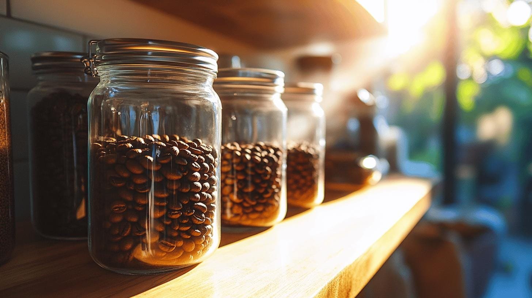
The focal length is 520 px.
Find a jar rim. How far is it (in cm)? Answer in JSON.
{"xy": [152, 53], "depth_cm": 35.9}
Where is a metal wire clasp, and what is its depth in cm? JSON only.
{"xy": [90, 59], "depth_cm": 39.2}
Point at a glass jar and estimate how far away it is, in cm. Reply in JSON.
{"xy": [152, 155], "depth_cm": 36.9}
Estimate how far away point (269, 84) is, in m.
0.493
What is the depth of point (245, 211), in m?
0.488
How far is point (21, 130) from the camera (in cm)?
50.4
